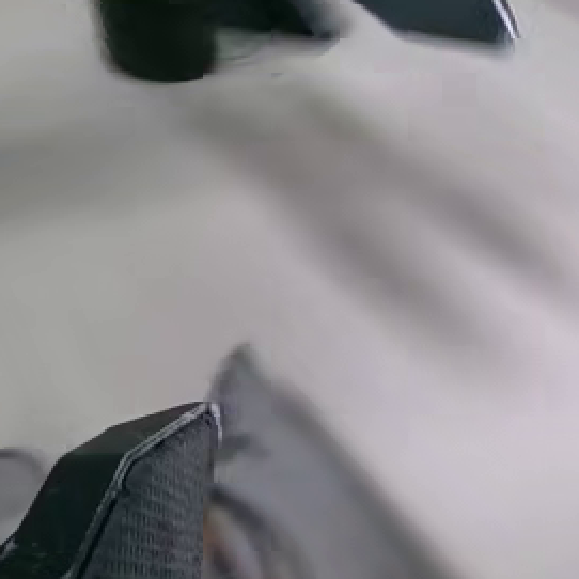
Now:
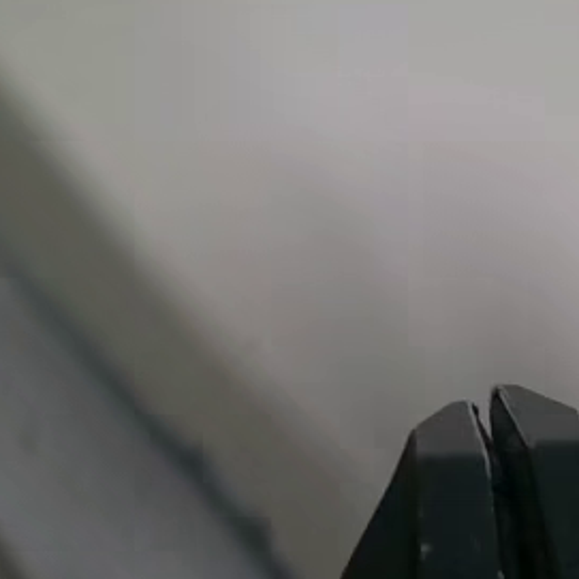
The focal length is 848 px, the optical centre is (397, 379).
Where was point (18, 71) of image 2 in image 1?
[392, 467]
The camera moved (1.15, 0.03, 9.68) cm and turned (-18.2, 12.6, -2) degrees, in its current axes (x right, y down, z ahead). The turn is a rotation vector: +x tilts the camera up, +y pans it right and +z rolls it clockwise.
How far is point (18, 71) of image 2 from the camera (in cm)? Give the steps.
In image 1: (392, 467)
Lens distortion: small
Corrected for the turn = (392, 467) rotated by (18.2, -12.6, 2) degrees = (200, 188)
Disparity in x = 200 - 18 = 182 px
Pixels from centre = 200 - 397 = -197 px
Depth = (focal length * move right - pixels from centre * move ahead) / disparity = (848 * 1.15 - (-197) * 9.68) / 182 = (975.2 - (-1906.96)) / 182 = 2882.16 / 182 = 15.8 cm
